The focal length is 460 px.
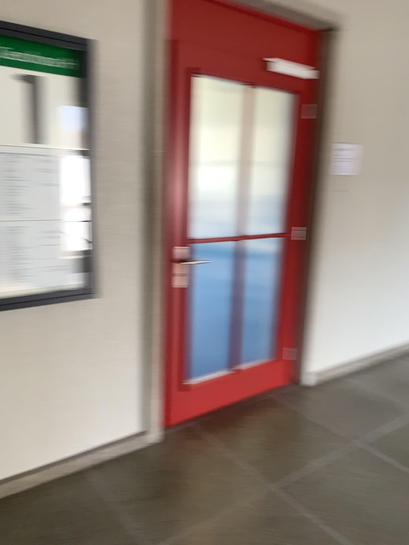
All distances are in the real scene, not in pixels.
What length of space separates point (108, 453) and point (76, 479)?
21 centimetres

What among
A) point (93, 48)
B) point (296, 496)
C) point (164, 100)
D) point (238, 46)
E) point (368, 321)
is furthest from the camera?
point (368, 321)

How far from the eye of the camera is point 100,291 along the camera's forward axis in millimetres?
2229

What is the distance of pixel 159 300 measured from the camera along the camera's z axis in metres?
2.47

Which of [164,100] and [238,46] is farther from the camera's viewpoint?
[238,46]

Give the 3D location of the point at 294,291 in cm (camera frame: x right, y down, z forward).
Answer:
(62, 15, 319)

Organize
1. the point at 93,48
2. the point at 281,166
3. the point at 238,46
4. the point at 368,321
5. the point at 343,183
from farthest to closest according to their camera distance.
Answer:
1. the point at 368,321
2. the point at 343,183
3. the point at 281,166
4. the point at 238,46
5. the point at 93,48

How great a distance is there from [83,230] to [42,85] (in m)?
0.63

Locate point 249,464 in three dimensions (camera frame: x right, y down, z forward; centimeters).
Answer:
(23, 100, 237)

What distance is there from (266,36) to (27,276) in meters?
1.93

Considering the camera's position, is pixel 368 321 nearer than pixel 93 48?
No

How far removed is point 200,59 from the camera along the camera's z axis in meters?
2.40

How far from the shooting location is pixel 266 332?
10.3 ft

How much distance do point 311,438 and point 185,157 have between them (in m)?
1.74

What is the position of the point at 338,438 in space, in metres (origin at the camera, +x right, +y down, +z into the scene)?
(0.77, 0.97, 2.63)

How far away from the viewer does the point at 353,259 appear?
3459 millimetres

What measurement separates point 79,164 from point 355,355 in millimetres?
2743

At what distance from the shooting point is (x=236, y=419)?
2803 millimetres

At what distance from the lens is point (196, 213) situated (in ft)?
8.46

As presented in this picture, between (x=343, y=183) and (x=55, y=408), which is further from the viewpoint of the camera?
(x=343, y=183)

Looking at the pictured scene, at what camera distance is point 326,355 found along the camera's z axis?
3.54 meters

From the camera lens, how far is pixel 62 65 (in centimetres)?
191

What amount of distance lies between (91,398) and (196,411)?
2.47 ft
